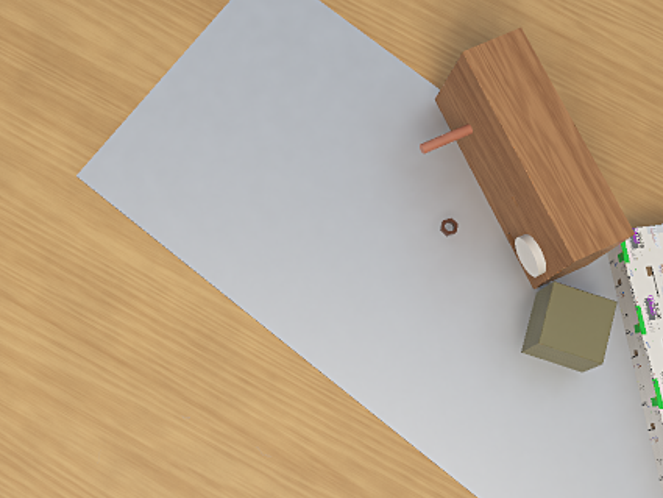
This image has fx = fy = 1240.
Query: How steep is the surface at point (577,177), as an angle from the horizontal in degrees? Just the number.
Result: 0
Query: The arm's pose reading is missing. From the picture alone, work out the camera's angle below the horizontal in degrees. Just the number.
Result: 76
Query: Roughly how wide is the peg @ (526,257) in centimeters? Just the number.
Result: 3.4
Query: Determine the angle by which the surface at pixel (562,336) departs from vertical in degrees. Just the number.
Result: 90
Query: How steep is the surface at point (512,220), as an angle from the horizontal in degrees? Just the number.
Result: 90
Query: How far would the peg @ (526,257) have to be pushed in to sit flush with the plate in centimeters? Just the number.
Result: 0.7
